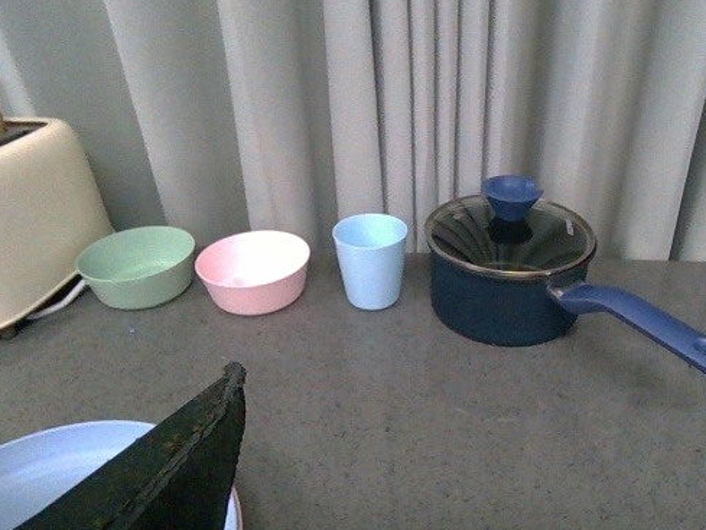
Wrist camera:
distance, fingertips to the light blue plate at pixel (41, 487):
412 millimetres
